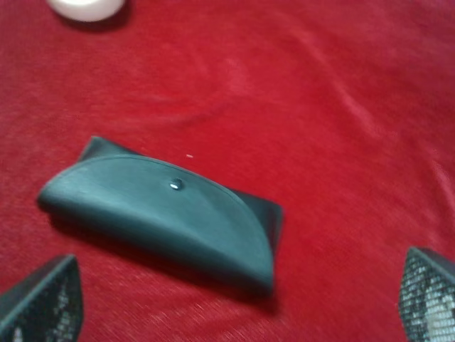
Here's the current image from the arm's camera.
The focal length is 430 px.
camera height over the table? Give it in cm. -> Approximately 32.5cm
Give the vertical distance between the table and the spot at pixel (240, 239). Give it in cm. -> Approximately 3.7cm
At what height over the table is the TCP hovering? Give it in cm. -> Approximately 20.3cm
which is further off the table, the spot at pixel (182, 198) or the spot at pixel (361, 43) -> The spot at pixel (182, 198)
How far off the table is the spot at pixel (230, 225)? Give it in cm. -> Approximately 3.6cm
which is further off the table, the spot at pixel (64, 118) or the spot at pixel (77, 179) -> The spot at pixel (77, 179)
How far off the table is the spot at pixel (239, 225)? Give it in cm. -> Approximately 3.6cm
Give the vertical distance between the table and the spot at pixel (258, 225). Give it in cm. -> Approximately 3.6cm
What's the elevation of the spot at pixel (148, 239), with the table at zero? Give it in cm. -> Approximately 3.1cm
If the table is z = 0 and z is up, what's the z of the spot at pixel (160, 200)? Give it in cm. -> Approximately 3.6cm
